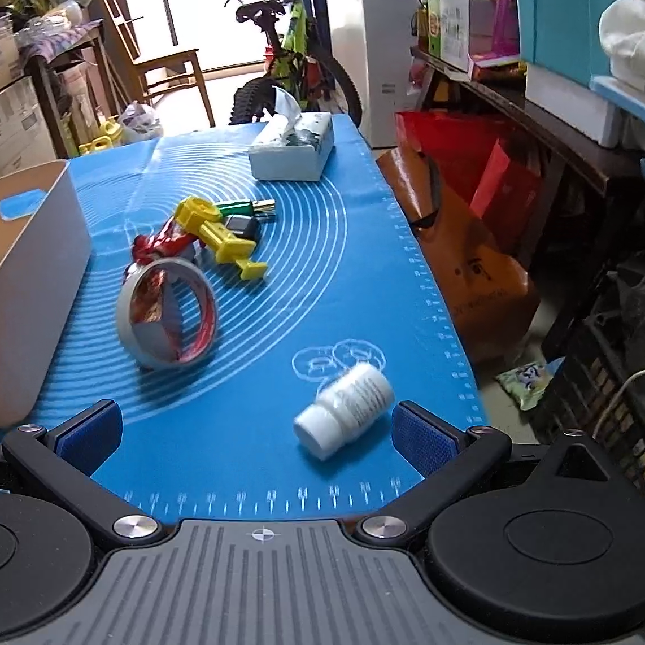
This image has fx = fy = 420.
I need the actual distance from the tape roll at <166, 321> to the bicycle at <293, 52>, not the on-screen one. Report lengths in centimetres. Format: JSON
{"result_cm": 104.0}
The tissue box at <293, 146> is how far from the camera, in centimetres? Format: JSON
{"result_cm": 49.7}
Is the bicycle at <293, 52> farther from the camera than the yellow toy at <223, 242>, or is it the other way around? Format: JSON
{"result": "bicycle"}
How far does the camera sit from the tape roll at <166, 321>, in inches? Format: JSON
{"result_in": 13.0}
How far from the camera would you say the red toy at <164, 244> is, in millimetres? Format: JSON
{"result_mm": 375}
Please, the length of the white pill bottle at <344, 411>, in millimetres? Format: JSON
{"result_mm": 70}
